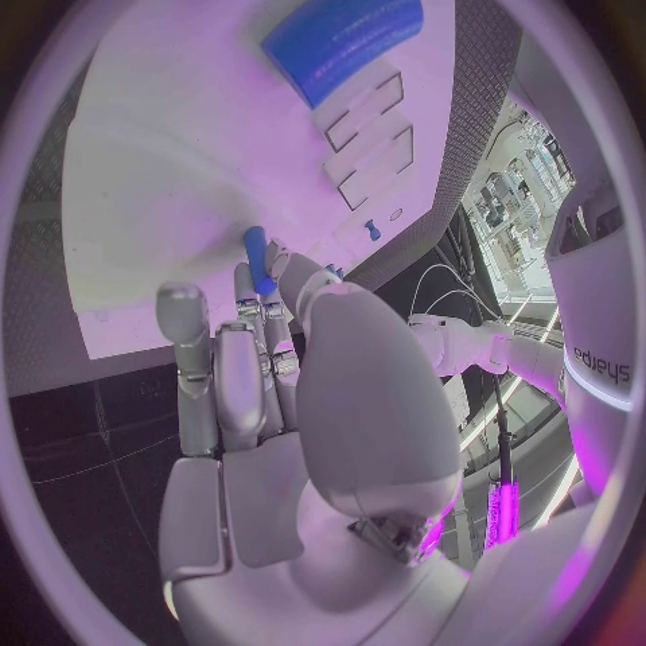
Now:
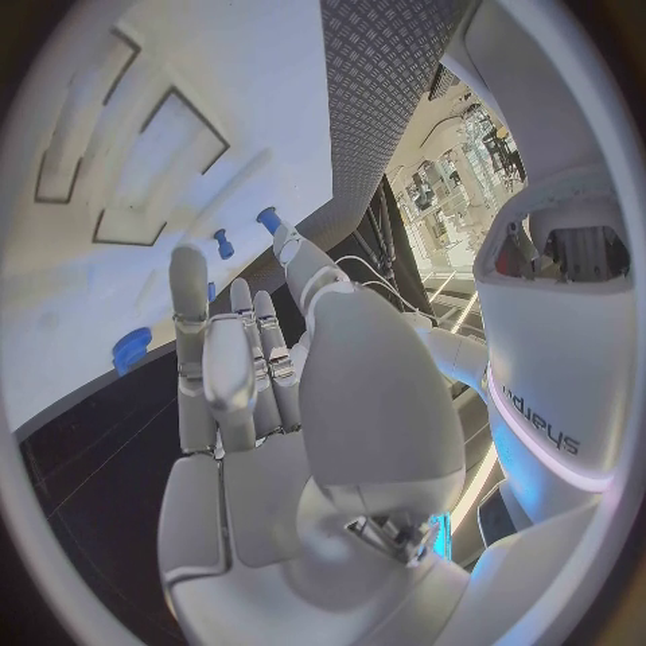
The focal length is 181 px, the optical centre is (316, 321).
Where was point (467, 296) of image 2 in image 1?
[545, 323]
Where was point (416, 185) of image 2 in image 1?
[486, 200]
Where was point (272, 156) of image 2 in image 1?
[412, 169]
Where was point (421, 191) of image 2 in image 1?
[492, 206]
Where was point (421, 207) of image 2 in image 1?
[493, 224]
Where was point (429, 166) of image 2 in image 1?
[497, 178]
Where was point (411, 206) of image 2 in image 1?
[482, 223]
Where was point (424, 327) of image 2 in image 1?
[504, 334]
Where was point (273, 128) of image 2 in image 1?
[418, 150]
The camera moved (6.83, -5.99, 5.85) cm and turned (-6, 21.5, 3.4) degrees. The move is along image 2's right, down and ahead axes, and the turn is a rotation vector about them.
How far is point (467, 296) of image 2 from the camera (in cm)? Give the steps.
Same point in image 1: (545, 323)
Lens distortion: too large to triangulate
Estimated depth ≈ 342.7 cm
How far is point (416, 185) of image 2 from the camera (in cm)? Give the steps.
Same point in image 1: (486, 200)
Lens distortion: too large to triangulate
Estimated depth ≈ 279.8 cm
